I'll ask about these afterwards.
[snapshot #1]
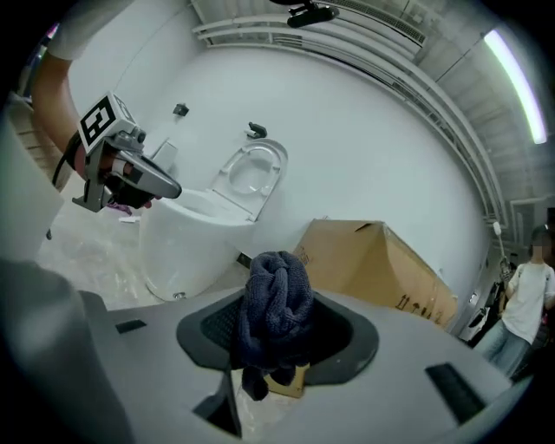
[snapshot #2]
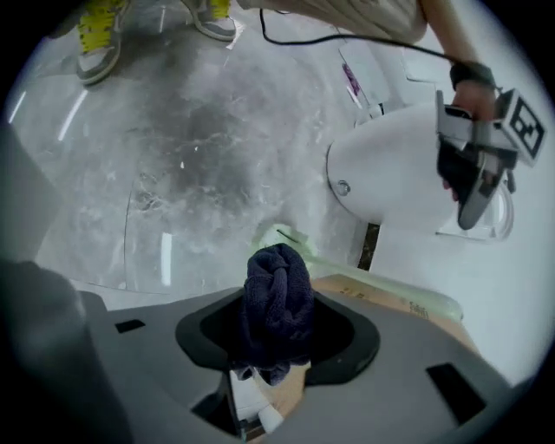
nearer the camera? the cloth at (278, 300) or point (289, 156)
the cloth at (278, 300)
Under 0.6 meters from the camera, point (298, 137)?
yes
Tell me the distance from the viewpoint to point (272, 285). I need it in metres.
roughly 0.091 meters
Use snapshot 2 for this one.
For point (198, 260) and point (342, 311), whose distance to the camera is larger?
point (198, 260)
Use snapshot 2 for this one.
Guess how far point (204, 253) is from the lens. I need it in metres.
roughly 0.279 meters
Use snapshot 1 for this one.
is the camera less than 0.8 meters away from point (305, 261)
yes
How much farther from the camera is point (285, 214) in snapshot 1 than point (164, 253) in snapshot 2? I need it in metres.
0.795 meters
